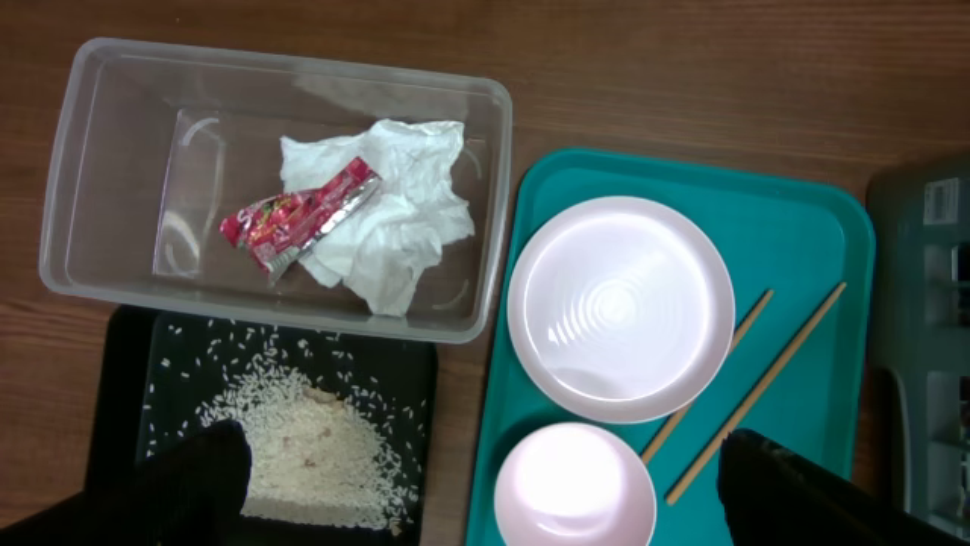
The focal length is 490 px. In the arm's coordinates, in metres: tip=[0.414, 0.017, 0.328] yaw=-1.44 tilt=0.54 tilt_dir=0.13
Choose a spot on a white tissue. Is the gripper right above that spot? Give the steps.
White tissue: at (375, 255)
Going straight down, the gripper lands at: (483, 345)
Offset right in the image: about -0.092 m
Offset up in the image: about 0.075 m
Image right, in the arm's axes = (cos(yaw), sin(yaw)) = (cos(-1.44), sin(-1.44)) = (0.130, -0.991)
Image up, in the arm's axes = (-sin(yaw), cos(yaw)) = (0.991, 0.130)
Move = offset right * image right + offset up * image up = -0.092 * (0.130, -0.991) + 0.075 * (0.991, 0.130) = (0.062, 0.101) m
Target = tip + move = (0.414, 0.017) + (0.062, 0.101) = (0.476, 0.118) m
Distance to move = sqrt(0.062^2 + 0.101^2) = 0.119 m
Lined up (within 0.02 m)? 0.119 >= 0.02, so no
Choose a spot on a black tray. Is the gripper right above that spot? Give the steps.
Black tray: at (399, 363)
Going straight down, the gripper lands at: (483, 345)
Offset right in the image: about -0.073 m
Offset up in the image: about -0.016 m
Image right, in the arm's axes = (cos(yaw), sin(yaw)) = (cos(-1.44), sin(-1.44)) = (0.130, -0.991)
Image up, in the arm's axes = (-sin(yaw), cos(yaw)) = (0.991, 0.130)
Move = offset right * image right + offset up * image up = -0.073 * (0.130, -0.991) + (-0.016) * (0.991, 0.130) = (-0.025, 0.070) m
Target = tip + move = (0.414, 0.017) + (-0.025, 0.070) = (0.389, 0.087) m
Distance to move = sqrt((-0.025)^2 + 0.070^2) = 0.074 m
Lined up (within 0.02 m)? 0.074 >= 0.02, so no
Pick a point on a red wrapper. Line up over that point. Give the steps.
Red wrapper: at (278, 228)
Going straight down, the gripper lands at: (483, 345)
Offset right in the image: about -0.171 m
Offset up in the image: about 0.095 m
Image right, in the arm's axes = (cos(yaw), sin(yaw)) = (cos(-1.44), sin(-1.44)) = (0.130, -0.991)
Image up, in the arm's axes = (-sin(yaw), cos(yaw)) = (0.991, 0.130)
Move = offset right * image right + offset up * image up = -0.171 * (0.130, -0.991) + 0.095 * (0.991, 0.130) = (0.072, 0.182) m
Target = tip + move = (0.414, 0.017) + (0.072, 0.182) = (0.486, 0.199) m
Distance to move = sqrt(0.072^2 + 0.182^2) = 0.196 m
Lined up to begin with (within 0.02 m)? 0.196 >= 0.02, so no
